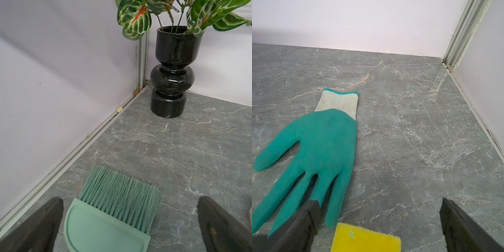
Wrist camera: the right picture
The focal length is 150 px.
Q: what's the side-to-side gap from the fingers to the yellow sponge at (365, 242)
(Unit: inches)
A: Approximately 0.5 inches to the left.
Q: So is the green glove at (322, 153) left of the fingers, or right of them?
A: From what I can see, left.
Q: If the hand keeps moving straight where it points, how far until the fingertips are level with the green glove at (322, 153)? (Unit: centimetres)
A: 9.3 centimetres forward.
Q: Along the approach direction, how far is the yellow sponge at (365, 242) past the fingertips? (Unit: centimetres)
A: Close to 2.0 centimetres.
